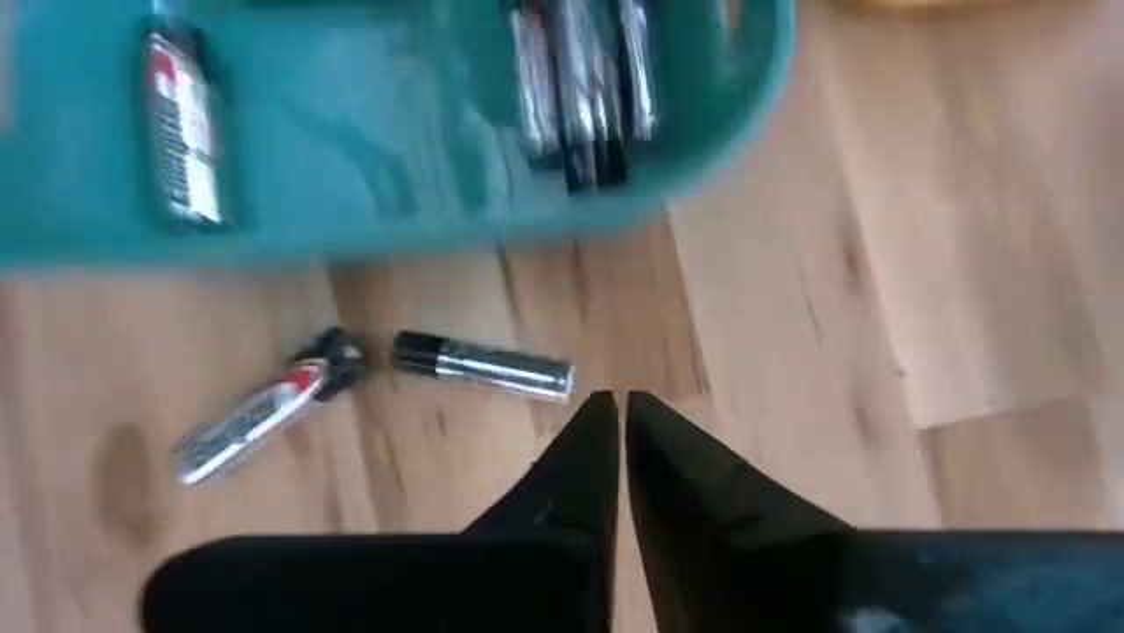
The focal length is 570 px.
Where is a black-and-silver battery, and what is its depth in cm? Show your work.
Position in the image: (427, 354)
Edge pixels: (394, 348), (573, 384)
Size in the image = sqrt((573 - 394)^2 + (384 - 348)^2) = 183 px
Actual size: about 4.5 cm
Depth = focal length * actual size / size in the image = 570 * 4.5 / 183 = 14.0 cm
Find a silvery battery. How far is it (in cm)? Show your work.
Position in the image: (181, 130)
Edge pixels: (173, 41), (191, 224)
Size in the image = sqrt((191 - 173)^2 + (224 - 41)^2) = 184 px
Actual size: about 4.9 cm
Depth = focal length * actual size / size in the image = 570 * 4.9 / 184 = 15.2 cm
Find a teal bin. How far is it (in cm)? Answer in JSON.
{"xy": [380, 167], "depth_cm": 15.0}
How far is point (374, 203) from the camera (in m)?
0.15
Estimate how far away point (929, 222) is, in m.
0.14
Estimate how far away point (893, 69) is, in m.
0.14
